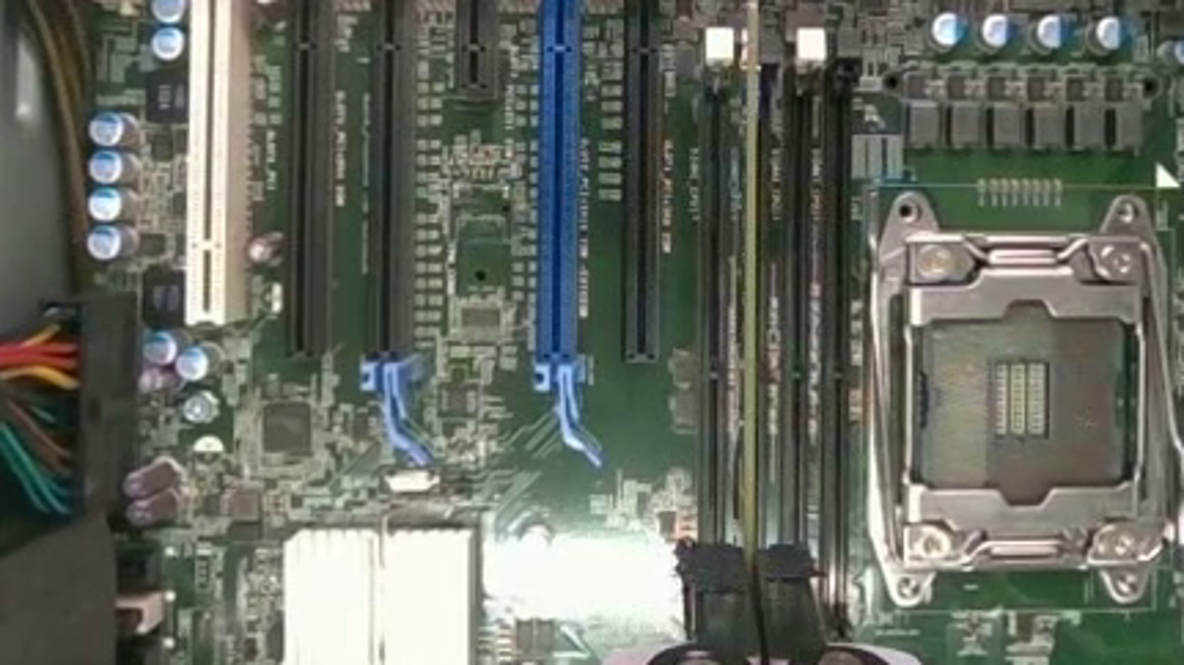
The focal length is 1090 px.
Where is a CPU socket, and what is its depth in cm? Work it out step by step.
Position in the image: (1023, 427)
Edges: (1024, 236), (1028, 568)
Size in pixels = √((1028 − 1024)² + (568 − 236)²) = 332 px
True size ≈ 8.2 cm
Distance from the camera = focal length × true size ÷ size in pixels = 1090 × 8.2 ÷ 332 = 26.9 cm
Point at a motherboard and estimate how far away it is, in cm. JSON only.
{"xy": [597, 204], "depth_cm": 26.9}
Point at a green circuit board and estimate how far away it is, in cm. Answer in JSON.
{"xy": [1017, 138], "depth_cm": 27.1}
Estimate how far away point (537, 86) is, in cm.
26.9
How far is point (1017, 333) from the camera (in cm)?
27.0
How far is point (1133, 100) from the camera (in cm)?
27.4
